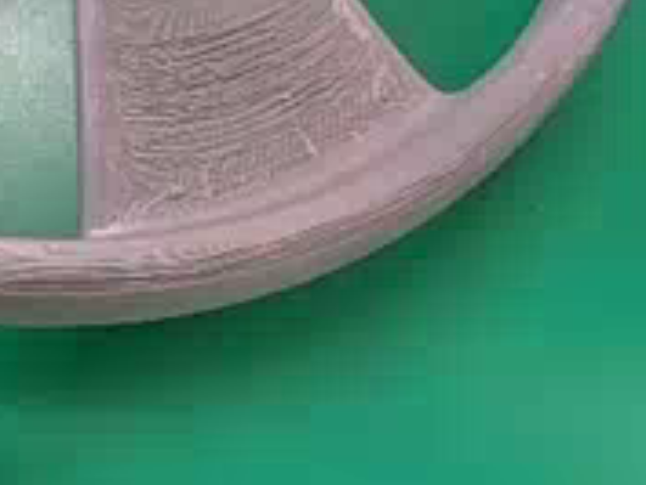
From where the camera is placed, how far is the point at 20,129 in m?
0.20

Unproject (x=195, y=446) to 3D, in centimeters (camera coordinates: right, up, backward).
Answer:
(-3.3, -5.3, -19.9)

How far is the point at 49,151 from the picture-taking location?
7.93 inches

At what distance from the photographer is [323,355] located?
0.21 meters

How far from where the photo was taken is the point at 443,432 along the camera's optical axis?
21.7 cm

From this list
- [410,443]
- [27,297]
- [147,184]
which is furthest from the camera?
[410,443]

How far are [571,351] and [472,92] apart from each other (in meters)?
0.08

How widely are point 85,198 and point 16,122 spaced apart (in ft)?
0.11

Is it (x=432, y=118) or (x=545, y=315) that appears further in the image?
(x=545, y=315)

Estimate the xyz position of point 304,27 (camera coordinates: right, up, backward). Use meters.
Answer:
(-0.005, 0.055, -0.209)

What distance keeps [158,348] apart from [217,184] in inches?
1.77

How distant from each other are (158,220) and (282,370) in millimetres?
52

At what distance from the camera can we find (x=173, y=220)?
0.619 ft

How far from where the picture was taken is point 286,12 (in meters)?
0.21

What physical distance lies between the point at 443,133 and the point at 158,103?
0.07 meters

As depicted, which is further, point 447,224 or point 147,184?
point 447,224

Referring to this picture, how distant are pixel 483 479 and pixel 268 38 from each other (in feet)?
0.44

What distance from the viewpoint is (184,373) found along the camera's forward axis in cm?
20.1

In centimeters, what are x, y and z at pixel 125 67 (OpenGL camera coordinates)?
(-4.8, 4.2, -19.3)

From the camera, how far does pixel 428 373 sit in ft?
0.72

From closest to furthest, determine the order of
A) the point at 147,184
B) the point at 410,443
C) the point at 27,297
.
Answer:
the point at 27,297 → the point at 147,184 → the point at 410,443

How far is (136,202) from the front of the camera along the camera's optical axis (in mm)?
188

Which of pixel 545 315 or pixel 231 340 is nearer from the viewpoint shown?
pixel 231 340
